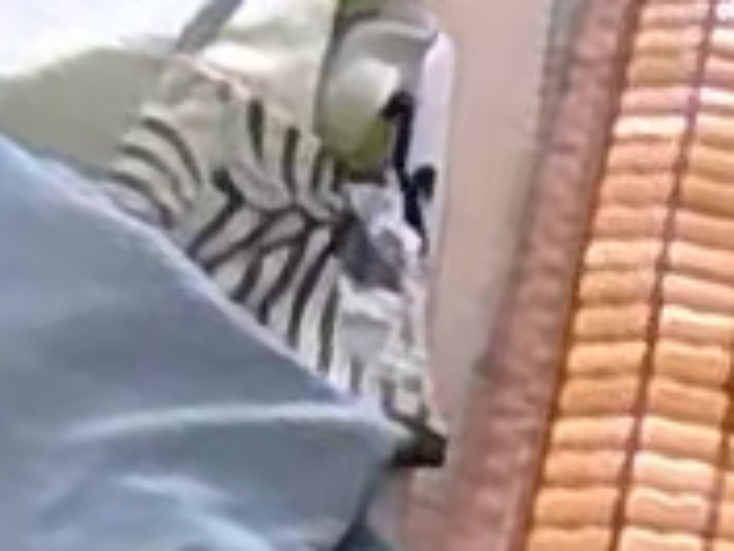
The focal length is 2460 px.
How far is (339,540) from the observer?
0.900 metres

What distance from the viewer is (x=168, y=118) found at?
0.988 metres

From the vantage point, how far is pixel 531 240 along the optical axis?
92.7cm

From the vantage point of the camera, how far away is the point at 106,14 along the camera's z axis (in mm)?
1076

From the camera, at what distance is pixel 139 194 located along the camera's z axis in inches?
38.04

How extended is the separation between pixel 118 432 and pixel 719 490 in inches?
8.40

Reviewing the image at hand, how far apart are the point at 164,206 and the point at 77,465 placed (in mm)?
143

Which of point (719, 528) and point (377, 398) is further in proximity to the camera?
point (377, 398)

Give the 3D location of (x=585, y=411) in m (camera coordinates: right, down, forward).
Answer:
(0.074, 0.047, 0.850)

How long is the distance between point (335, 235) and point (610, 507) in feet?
0.798

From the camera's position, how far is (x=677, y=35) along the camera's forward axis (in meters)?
0.983

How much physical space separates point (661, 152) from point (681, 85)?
1.42 inches

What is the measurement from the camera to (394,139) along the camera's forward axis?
1.060 m

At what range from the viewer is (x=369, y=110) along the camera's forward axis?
1.067 meters

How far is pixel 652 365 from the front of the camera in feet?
2.860

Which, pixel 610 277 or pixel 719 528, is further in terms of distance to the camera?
pixel 610 277

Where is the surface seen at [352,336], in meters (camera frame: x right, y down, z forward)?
(-0.006, 0.025, 1.011)

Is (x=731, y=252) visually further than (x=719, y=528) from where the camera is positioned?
Yes

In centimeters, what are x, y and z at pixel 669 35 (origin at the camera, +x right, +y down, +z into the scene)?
(11.7, -9.3, 98.3)

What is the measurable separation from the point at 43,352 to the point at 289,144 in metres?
0.170

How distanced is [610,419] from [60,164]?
0.809ft
